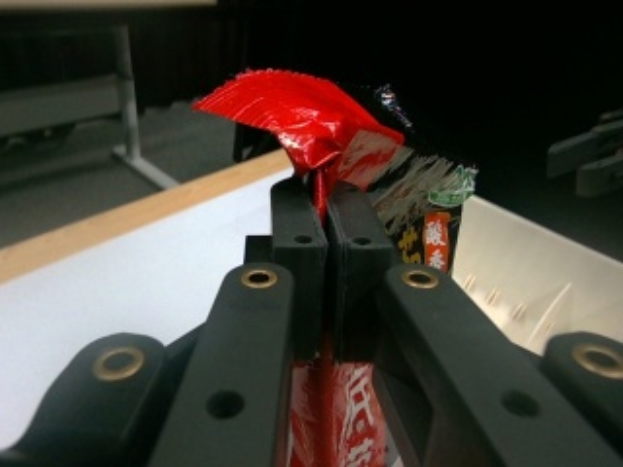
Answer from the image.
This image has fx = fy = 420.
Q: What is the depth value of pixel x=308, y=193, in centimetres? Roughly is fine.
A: 10 cm.
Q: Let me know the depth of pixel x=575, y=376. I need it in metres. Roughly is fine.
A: 0.06 m.
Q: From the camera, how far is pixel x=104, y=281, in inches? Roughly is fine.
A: 15 in.
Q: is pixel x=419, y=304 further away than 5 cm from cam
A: Yes.
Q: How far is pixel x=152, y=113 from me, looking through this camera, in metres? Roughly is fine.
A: 2.39 m.
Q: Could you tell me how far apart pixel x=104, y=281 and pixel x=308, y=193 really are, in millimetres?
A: 329 mm.
